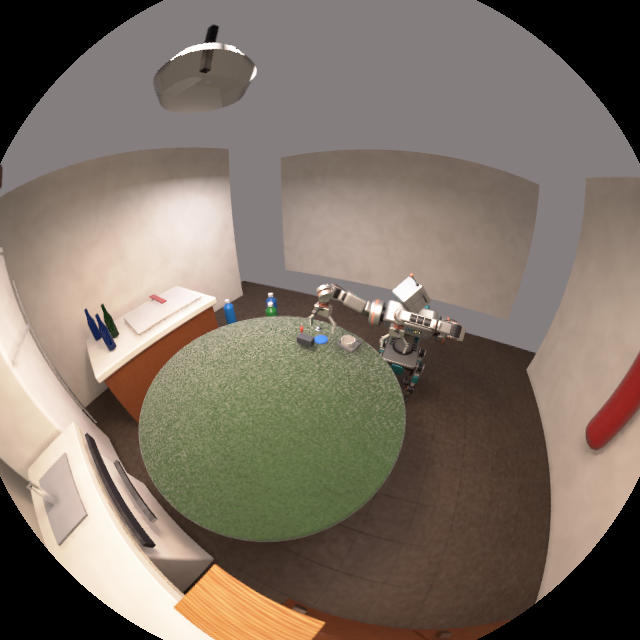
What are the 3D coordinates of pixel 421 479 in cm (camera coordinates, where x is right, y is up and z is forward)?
(82.0, -128.9, 126.3)

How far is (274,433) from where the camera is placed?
3.121ft

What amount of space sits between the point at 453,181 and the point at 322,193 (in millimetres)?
2625

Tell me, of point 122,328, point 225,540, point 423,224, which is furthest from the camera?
point 423,224

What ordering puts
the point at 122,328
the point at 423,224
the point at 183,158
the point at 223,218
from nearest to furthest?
the point at 122,328
the point at 183,158
the point at 223,218
the point at 423,224

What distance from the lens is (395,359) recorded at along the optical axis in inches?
68.29

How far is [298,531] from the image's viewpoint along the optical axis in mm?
542

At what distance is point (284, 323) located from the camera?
5.924 ft

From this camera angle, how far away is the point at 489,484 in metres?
1.043

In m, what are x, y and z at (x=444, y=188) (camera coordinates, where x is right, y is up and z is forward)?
(2.209, 2.333, 2.863)

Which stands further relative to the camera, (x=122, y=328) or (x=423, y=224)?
(x=423, y=224)

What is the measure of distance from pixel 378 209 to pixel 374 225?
0.338 meters

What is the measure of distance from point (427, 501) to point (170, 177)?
4.551m

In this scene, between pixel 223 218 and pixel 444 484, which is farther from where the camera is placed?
pixel 223 218

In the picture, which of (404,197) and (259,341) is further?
(404,197)

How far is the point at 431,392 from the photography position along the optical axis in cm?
204.8

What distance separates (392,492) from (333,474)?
0.925m

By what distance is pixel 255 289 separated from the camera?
434.6cm

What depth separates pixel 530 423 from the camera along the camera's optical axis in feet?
4.615

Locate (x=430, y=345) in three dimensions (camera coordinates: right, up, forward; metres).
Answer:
(1.558, -0.360, 2.742)

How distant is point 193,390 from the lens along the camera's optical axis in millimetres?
1144

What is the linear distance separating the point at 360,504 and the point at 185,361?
1443 mm

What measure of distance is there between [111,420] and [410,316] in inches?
126.27
